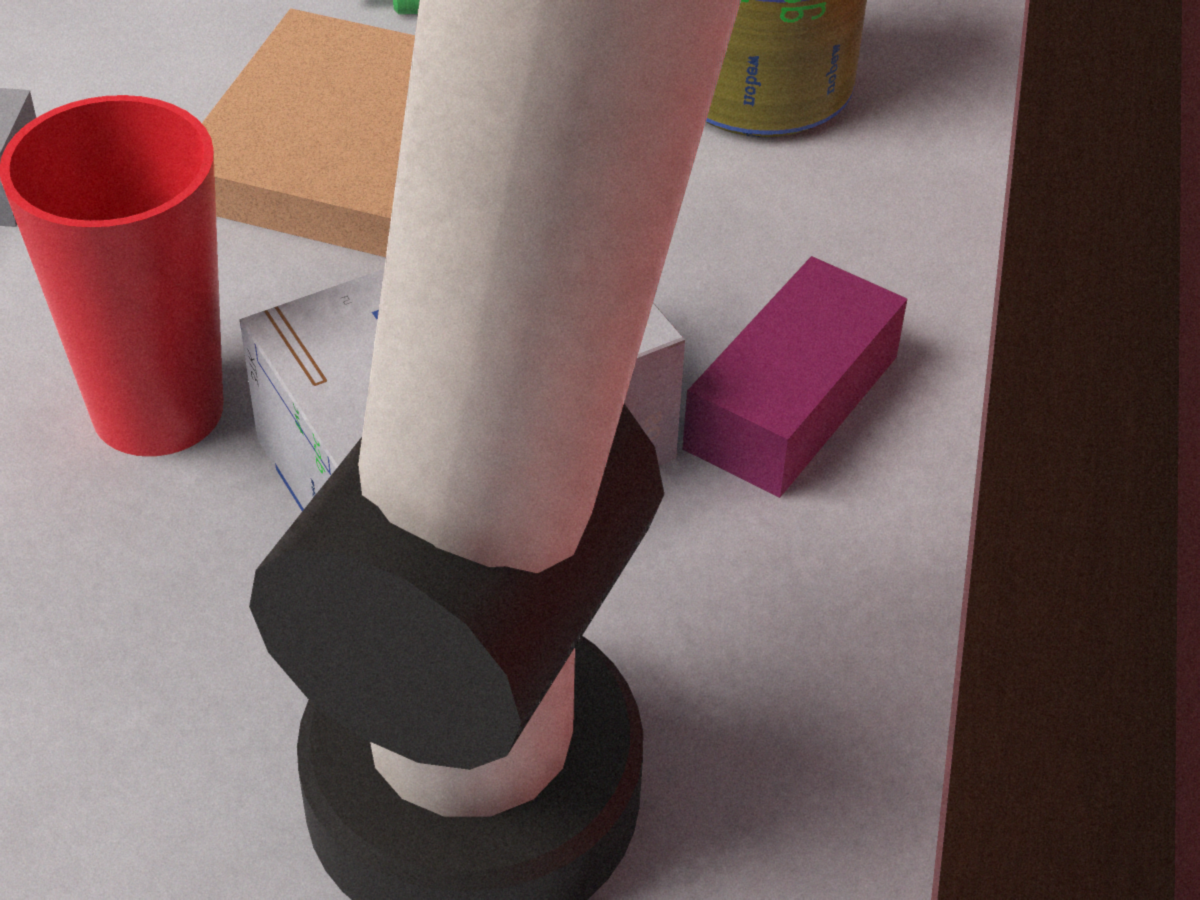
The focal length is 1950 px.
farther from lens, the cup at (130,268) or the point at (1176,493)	point at (1176,493)
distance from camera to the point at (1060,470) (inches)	65.2
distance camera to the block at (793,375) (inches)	26.5
